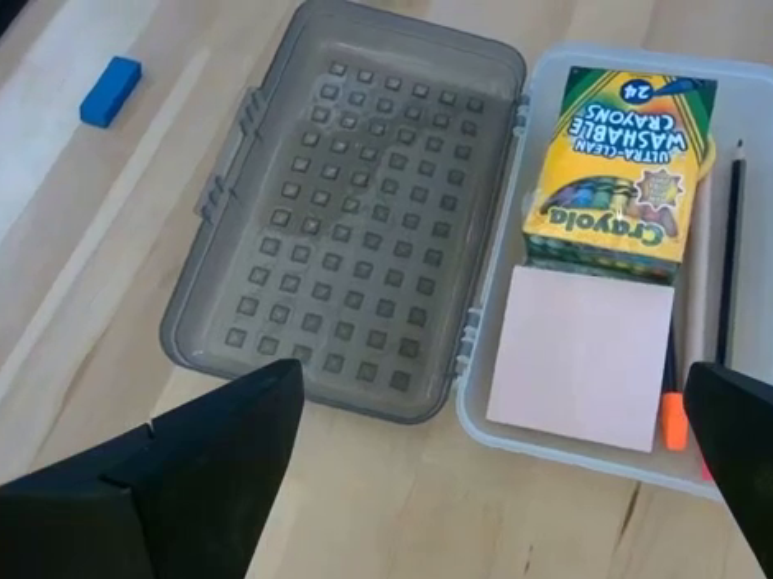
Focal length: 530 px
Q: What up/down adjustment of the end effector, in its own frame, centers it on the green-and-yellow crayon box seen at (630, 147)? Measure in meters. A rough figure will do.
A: 0.04 m up
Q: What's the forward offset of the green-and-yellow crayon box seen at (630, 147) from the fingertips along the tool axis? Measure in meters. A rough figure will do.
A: 0.17 m
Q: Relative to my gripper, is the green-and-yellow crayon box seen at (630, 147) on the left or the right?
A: right
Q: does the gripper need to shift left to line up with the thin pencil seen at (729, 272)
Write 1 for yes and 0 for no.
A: 0
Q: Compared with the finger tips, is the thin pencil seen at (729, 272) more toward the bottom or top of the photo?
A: top
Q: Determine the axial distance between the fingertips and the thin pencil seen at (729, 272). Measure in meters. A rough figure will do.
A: 0.16 m
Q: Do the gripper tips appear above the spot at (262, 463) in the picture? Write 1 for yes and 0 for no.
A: 1
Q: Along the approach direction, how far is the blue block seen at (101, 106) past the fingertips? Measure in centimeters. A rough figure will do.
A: 27 cm
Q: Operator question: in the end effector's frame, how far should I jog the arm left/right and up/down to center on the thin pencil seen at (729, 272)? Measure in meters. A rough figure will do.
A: 0.13 m right; 0.02 m down
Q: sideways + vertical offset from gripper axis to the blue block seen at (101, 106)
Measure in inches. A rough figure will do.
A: 9 in left; 2 in up
